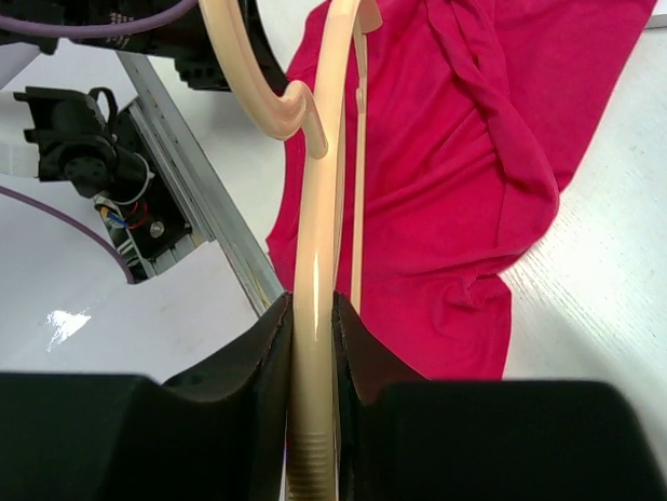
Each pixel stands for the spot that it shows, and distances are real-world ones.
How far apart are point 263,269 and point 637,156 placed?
1.215 ft

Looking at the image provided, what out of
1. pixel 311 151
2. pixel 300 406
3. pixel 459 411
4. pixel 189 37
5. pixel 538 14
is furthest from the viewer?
pixel 538 14

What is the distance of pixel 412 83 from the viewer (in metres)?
0.44

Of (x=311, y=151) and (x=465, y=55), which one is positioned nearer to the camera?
(x=311, y=151)

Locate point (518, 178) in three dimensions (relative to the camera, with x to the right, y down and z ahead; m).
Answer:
(0.165, -0.064, 0.375)

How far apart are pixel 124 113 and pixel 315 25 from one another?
0.28 metres

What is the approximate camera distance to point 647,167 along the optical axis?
36.7cm

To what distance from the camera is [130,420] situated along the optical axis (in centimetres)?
3.3

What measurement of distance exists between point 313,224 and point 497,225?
0.30 meters

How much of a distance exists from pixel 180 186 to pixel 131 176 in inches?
2.27

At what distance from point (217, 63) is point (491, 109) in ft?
0.83

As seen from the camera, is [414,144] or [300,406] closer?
[300,406]

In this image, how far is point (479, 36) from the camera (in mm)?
410

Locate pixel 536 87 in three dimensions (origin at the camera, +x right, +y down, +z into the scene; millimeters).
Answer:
(185, -148, 384)

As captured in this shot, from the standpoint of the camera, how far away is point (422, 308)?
390 millimetres

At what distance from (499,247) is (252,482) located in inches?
13.61

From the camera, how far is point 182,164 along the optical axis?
0.52 m

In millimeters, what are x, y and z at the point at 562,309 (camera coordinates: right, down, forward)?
(200, 51, 366)

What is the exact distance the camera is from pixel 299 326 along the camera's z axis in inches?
4.77

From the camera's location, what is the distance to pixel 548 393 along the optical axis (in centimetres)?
3.3

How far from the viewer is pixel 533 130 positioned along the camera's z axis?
383 mm

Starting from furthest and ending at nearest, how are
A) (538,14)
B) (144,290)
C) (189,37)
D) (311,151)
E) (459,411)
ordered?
(144,290) > (538,14) > (189,37) > (311,151) > (459,411)

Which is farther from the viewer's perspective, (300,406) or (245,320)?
(245,320)
